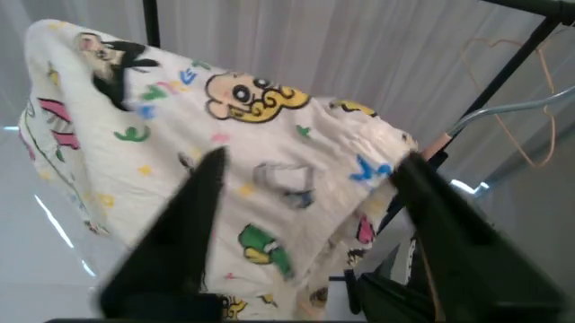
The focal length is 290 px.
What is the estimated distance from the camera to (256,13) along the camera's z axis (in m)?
1.006

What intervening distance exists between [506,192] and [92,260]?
2.057 m

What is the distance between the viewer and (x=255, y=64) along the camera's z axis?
114.2 centimetres

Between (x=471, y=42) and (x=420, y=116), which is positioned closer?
(x=471, y=42)

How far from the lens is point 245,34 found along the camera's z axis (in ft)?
3.467

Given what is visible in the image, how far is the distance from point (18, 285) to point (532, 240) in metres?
2.219

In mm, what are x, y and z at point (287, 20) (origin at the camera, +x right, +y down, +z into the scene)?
(7, -506, 1029)

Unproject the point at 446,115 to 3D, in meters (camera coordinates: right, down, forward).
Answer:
(0.759, -0.228, 1.382)

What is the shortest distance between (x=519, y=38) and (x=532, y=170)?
774mm

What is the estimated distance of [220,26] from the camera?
1.028 metres

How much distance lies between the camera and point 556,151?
1445 millimetres

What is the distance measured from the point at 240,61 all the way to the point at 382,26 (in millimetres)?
544

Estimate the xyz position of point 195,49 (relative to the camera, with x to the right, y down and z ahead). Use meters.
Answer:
(-0.338, -0.425, 1.089)

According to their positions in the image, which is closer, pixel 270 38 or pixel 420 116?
pixel 270 38

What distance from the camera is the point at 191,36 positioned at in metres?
1.052

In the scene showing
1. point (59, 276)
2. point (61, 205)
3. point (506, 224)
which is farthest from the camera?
point (506, 224)

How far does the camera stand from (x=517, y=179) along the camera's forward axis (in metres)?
1.590

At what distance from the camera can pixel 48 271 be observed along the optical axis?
3.434 ft

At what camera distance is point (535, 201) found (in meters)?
1.498

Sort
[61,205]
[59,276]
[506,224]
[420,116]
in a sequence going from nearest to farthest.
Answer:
[59,276], [61,205], [420,116], [506,224]

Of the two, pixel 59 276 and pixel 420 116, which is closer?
pixel 59 276

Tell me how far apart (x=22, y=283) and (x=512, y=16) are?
197.7cm

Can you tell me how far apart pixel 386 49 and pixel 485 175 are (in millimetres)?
1106
